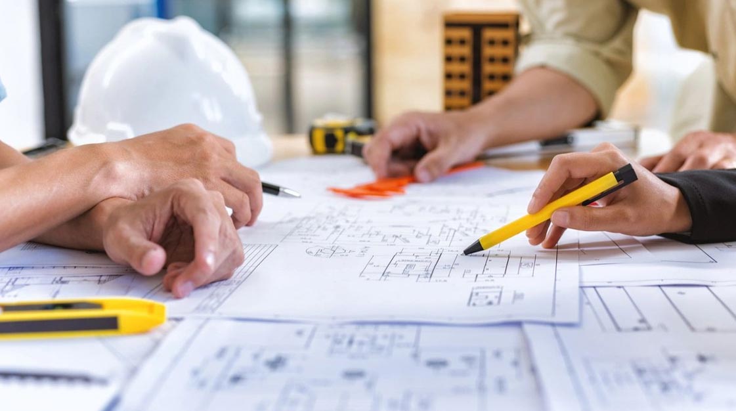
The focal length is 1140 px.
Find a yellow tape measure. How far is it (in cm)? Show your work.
Location: (340, 134)
Endpoints: (309, 138), (375, 131)
Apparent size = sqrt((375 - 309)^2 + (138 - 131)^2) = 66 px
Real size: about 8.8 cm
Depth = focal length * real size / apparent size = 1140 * 8.8 / 66 = 152.0 cm
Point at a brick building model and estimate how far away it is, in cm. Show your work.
Location: (478, 55)
Endpoints: (455, 109), (495, 12)
Apparent size = sqrt((495 - 455)^2 + (109 - 12)^2) = 105 px
Real size: about 15.7 cm
Depth = focal length * real size / apparent size = 1140 * 15.7 / 105 = 170.5 cm
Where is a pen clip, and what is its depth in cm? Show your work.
Location: (622, 180)
Endpoints: (583, 205), (633, 170)
Apparent size = sqrt((633 - 583)^2 + (205 - 170)^2) = 61 px
Real size: about 4.9 cm
Depth = focal length * real size / apparent size = 1140 * 4.9 / 61 = 91.6 cm
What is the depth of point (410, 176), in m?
1.31
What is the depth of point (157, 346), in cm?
77.0
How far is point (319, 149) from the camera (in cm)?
151.9
